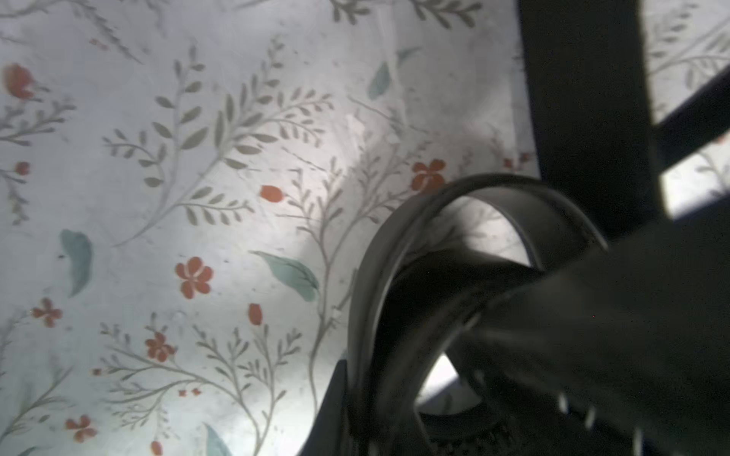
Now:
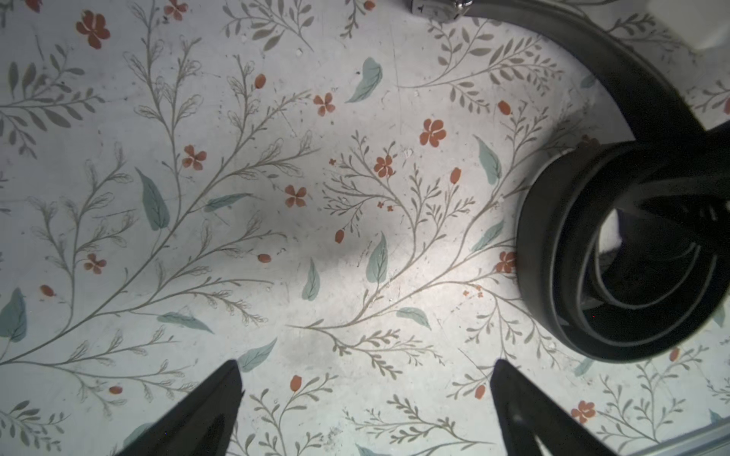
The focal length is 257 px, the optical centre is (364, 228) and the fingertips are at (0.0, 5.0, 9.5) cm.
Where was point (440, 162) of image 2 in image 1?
[226, 308]
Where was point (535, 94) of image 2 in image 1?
[306, 150]
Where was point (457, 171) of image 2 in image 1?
[255, 308]
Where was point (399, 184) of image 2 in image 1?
[189, 359]
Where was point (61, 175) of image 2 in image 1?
out of view
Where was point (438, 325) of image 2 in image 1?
out of view
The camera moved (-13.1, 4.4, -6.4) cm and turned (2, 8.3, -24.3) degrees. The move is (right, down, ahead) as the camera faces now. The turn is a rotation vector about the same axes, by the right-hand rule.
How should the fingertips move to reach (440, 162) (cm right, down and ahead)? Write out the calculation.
Match in image 1: (226, 308)
Lens distortion: small
Without the rotation = (226, 308) rotated by (-2, -8.3, 24.3) degrees = (147, 247)
Disparity in x = 147 - 440 = -293 px
Pixels from centre = 147 - 364 = -217 px
Depth = (focal length * move right - pixels from centre * move ahead) / disparity = (257 * (-13.1) - (-217) * (-6.4)) / (-293) = (-3366.7 - 1388.8) / (-293) = -4755.5 / (-293) = 16.2 cm
Right of the camera ≈ 4.8 cm
Down from the camera ≈ -3.9 cm
Offset = (right, down, depth) - fingertips = (4.8, -3.9, 16.2) - (0.0, 5.0, 9.5) = (4.8, -8.9, 6.7) cm
Would closing now pinch that exact spot? no
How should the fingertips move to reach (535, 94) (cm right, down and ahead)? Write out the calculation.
Match in image 1: (306, 150)
Lens distortion: small
Without the rotation = (306, 150) rotated by (-2, -8.3, 24.3) degrees = (304, 132)
Disparity in x = 304 - 535 = -231 px
Pixels from centre = 304 - 364 = -60 px
Depth = (focal length * move right - pixels from centre * move ahead) / disparity = (257 * (-13.1) - (-60) * (-6.4)) / (-231) = (-3366.7 - 384) / (-231) = -3750.7 / (-231) = 16.2 cm
Right of the camera ≈ 10.8 cm
Down from the camera ≈ -7.9 cm
Offset = (right, down, depth) - fingertips = (10.8, -7.9, 16.2) - (0.0, 5.0, 9.5) = (10.8, -12.9, 6.7) cm
Would closing now pinch that exact spot? no
